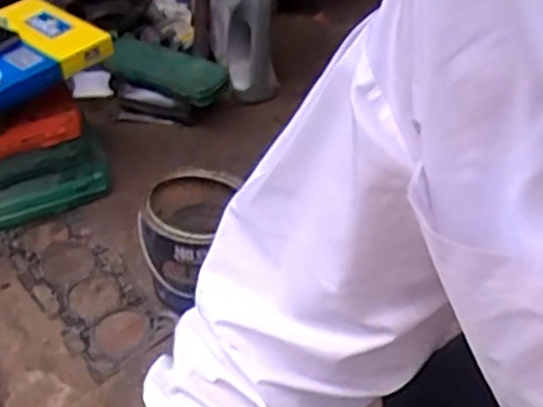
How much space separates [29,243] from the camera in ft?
3.40

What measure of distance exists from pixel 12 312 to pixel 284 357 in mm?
688

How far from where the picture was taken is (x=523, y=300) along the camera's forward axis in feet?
0.86

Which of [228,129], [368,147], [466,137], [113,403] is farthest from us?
[228,129]

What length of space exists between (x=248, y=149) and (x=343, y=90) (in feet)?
3.05

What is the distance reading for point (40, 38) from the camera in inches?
39.54

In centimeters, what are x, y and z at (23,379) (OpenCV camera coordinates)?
(-31.6, 22.5, 87.7)

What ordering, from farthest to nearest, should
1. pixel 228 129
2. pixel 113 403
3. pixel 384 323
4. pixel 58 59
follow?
pixel 228 129 → pixel 58 59 → pixel 113 403 → pixel 384 323

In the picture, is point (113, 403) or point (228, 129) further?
point (228, 129)

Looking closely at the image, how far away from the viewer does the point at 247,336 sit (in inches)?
15.12

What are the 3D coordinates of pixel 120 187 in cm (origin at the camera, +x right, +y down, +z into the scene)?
(-25.2, -2.6, 114.5)

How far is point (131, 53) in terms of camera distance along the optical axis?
131.5 centimetres

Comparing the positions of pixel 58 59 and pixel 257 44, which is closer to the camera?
pixel 58 59

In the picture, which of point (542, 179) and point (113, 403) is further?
point (113, 403)

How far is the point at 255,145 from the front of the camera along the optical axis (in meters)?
1.28

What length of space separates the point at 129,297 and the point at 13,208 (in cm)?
23.8

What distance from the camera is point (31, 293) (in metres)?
0.98

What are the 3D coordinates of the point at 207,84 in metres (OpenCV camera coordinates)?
(-0.117, -0.219, 1.261)

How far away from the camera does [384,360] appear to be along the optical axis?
39.1 centimetres

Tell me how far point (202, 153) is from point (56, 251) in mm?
324

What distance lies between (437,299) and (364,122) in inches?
4.14

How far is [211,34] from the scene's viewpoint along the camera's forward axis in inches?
55.72

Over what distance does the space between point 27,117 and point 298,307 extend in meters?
0.76
